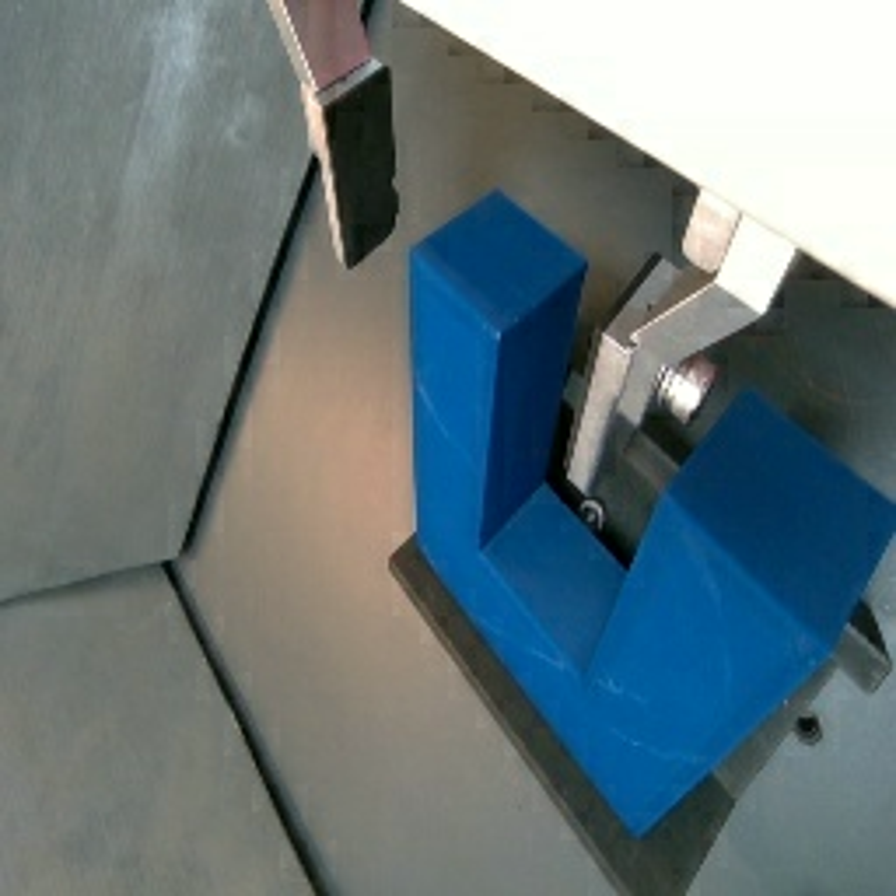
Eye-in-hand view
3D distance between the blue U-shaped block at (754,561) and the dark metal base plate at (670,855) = 103 mm
